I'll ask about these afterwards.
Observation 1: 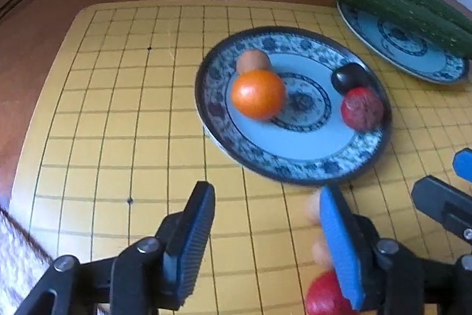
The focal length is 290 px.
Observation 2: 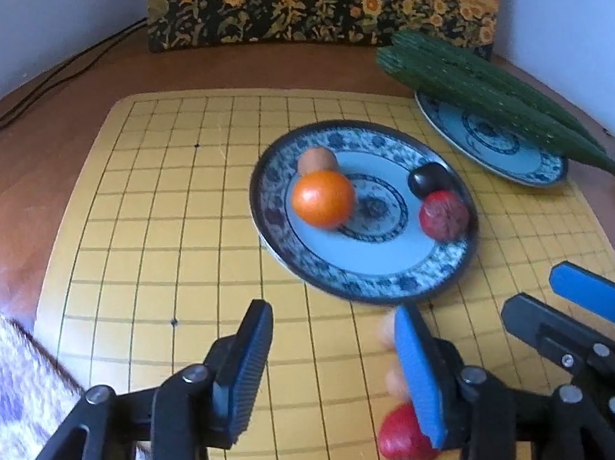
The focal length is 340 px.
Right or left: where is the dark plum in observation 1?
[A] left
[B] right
B
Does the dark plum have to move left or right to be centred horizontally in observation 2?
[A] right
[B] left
B
